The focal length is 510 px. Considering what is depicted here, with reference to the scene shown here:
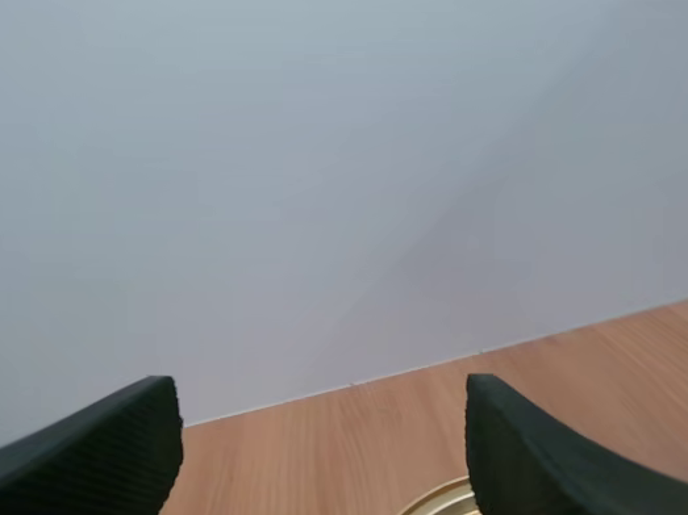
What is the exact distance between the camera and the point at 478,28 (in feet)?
1.353

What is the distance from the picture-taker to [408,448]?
0.427 meters

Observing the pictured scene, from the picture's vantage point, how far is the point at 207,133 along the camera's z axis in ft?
1.407

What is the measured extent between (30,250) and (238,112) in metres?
0.220

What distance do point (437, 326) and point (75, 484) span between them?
17.86 inches

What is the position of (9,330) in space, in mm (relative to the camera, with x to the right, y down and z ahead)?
(-307, 68, 486)

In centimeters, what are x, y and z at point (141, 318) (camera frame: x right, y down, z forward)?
(-18.9, 5.8, 49.0)

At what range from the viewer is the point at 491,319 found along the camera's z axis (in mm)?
513

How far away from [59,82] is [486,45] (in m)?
0.336

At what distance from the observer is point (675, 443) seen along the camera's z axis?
0.358m

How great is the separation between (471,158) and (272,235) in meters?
0.191

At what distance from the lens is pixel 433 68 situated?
422 millimetres

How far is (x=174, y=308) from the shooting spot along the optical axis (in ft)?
1.600

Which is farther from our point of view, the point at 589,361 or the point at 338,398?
the point at 338,398

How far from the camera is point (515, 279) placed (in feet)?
1.636

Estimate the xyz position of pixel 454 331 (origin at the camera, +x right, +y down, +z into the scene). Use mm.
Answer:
(113, 76, 516)

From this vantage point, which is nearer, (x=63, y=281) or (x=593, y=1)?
(x=593, y=1)

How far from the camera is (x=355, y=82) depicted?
0.422m

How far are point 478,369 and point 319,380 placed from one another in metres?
0.162

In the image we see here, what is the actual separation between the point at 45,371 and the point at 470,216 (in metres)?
0.432
